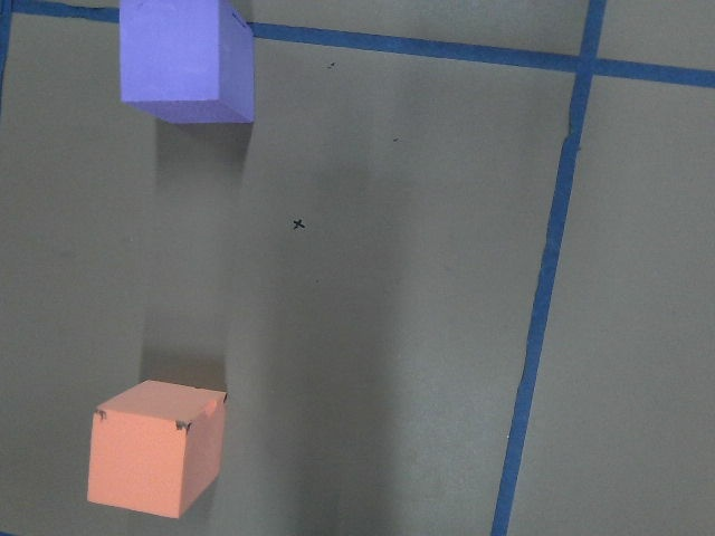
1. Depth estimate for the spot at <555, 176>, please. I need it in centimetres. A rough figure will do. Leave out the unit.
32
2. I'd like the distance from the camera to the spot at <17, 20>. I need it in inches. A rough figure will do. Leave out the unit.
14
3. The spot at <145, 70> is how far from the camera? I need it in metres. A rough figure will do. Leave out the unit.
0.29
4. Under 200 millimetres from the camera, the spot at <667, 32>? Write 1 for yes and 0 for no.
0
